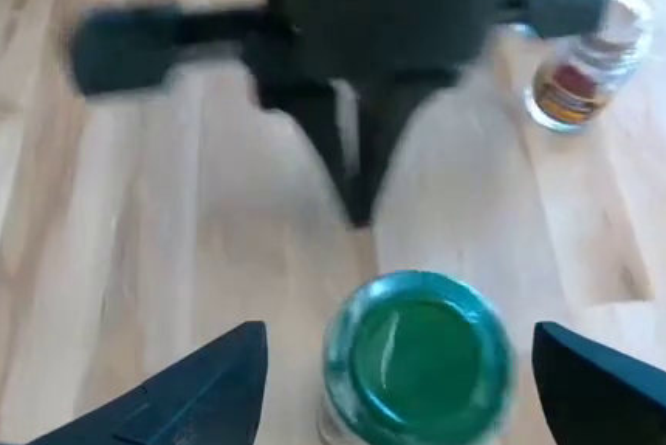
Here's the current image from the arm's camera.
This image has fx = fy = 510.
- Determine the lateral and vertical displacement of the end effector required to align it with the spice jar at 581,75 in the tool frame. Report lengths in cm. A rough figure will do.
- Right: 10 centimeters; up: 5 centimeters.
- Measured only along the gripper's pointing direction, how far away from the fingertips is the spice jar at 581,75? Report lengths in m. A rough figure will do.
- 0.17 meters.
